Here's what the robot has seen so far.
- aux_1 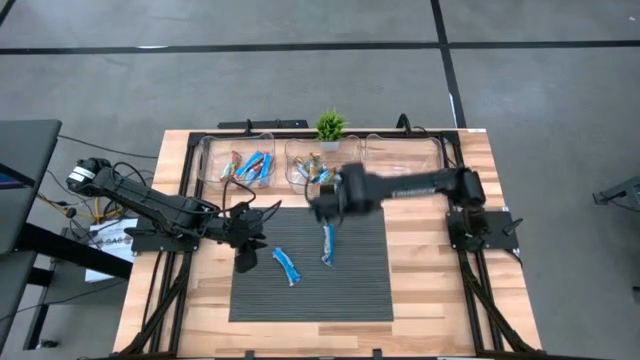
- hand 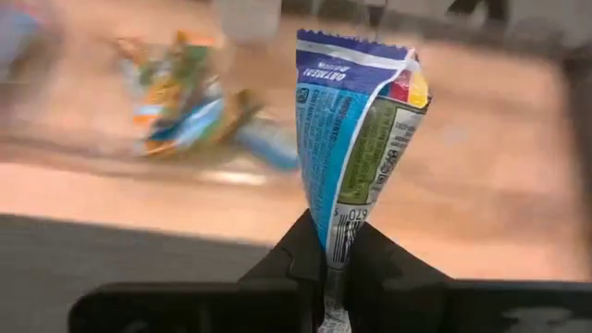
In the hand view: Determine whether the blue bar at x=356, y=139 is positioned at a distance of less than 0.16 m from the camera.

Yes

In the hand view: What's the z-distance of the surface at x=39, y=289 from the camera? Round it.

Roughly 0.25 m.

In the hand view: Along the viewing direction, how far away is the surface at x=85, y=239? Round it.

The depth is 0.27 m.

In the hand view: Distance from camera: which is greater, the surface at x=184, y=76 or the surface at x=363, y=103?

My answer is the surface at x=184, y=76.

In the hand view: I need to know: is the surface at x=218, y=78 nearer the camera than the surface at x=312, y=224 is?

No

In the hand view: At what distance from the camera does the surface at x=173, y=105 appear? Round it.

The surface at x=173, y=105 sits about 0.26 m away.

